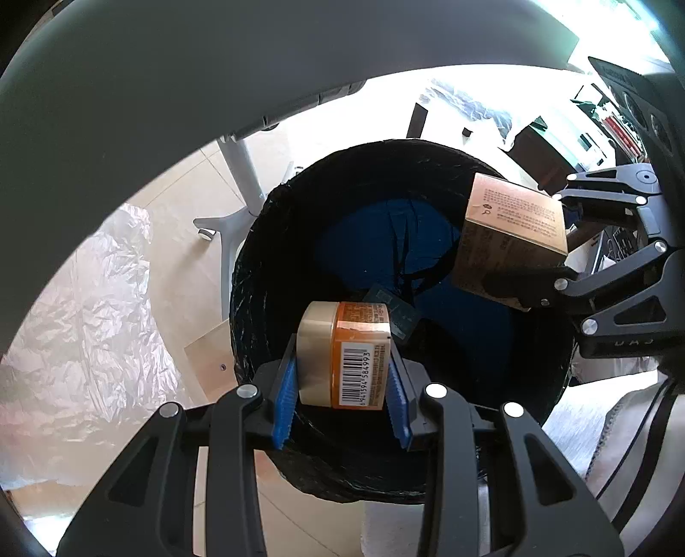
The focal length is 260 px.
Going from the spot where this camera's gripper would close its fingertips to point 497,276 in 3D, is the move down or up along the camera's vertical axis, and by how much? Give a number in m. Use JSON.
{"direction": "up", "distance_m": 0.037}

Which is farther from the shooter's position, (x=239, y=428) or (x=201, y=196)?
(x=201, y=196)

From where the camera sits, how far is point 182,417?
0.197 ft

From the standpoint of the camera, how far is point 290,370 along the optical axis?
0.303 feet

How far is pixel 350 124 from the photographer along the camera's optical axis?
42.83 inches

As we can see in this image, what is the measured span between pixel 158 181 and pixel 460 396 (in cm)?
134.3

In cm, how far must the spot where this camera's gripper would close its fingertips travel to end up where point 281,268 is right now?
7.3

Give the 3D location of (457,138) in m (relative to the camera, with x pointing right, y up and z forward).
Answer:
(0.539, 0.649, 0.988)

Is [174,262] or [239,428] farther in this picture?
[174,262]

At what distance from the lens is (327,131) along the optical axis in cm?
106.4

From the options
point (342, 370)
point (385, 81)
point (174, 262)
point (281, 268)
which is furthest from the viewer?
point (385, 81)

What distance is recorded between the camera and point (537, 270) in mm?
102

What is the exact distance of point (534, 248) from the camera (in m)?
0.099

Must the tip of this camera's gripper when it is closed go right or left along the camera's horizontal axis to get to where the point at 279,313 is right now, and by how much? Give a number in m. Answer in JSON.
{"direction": "left", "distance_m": 0.040}

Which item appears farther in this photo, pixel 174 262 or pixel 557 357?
pixel 174 262

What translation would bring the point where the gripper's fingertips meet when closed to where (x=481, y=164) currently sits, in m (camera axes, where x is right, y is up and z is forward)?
(0.100, 0.115, 0.021)

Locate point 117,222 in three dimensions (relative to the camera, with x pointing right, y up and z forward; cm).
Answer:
(-37.0, 9.8, 31.7)

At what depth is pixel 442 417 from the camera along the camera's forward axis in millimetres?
62

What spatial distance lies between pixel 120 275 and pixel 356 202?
1.191 ft

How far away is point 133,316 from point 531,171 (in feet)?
2.574

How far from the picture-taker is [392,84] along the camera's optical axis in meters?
1.235

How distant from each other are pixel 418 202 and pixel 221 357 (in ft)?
1.064

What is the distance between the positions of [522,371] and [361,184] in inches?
7.02

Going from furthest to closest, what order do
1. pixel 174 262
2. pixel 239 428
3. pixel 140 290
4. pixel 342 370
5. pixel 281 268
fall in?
pixel 174 262 > pixel 140 290 > pixel 281 268 > pixel 342 370 > pixel 239 428

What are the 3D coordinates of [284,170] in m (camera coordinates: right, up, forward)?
(-0.219, 0.439, 0.971)

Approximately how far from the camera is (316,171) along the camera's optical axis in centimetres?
15.6

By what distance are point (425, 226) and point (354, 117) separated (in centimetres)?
116.6
